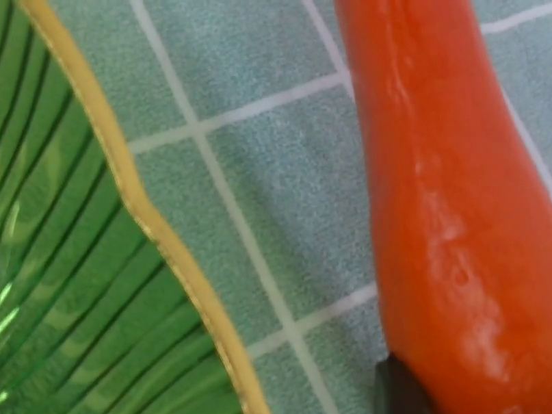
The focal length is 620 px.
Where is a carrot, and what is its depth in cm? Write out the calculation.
Position in the image: (499, 329)
Opposite edges: (374, 259), (543, 184)
Apparent size = sqrt((543 - 374)**2 + (259 - 184)**2) = 185 px
Physical size ~ 3.0 cm
Depth = focal length * physical size / apparent size = 620 * 3.0 / 185 = 10.1 cm
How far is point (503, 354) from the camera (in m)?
0.10
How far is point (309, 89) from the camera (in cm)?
17.4
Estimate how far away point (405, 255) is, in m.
0.10
